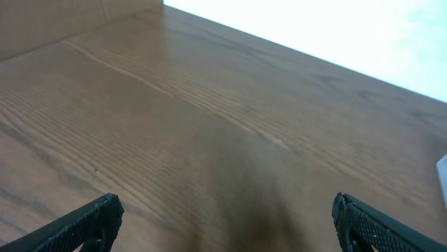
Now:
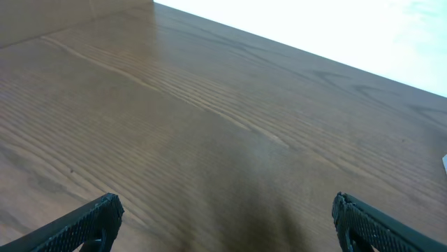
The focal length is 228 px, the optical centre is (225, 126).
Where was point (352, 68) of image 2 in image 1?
[355, 73]
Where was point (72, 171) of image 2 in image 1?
[96, 170]
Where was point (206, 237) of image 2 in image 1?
[215, 231]
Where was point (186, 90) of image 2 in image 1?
[196, 94]
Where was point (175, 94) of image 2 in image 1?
[186, 98]
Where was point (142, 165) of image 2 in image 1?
[157, 165]
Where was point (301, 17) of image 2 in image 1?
[307, 22]
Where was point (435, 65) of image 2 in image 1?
[437, 72]
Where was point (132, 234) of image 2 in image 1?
[150, 227]
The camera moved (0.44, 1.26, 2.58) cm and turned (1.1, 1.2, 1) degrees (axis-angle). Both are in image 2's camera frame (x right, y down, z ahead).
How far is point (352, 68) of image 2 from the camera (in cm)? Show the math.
In image 1: (355, 73)
Lens distortion: small
With the camera's turn undone = (355, 73) rotated by (-1.1, -1.2, -1) degrees = (347, 76)
Parallax in y = 76 − 68 = 8 px, too small to triangulate
Depth ≈ 53.4 cm
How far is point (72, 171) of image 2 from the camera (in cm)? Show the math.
In image 1: (96, 170)
Lens distortion: small
With the camera's turn undone = (96, 170) rotated by (-1.1, -1.2, -1) degrees = (90, 177)
Parallax in x = 90 − 72 = 18 px
Pixels from centre = 90 − 225 = -135 px
Depth = (focal length × move right − pixels from centre × move ahead) ÷ parallax = (228 × 0.44 − (-135) × 2.58) ÷ 18 = (100.32 − (-348.3)) ÷ 18 = 448.62 ÷ 18 = 24.9 cm
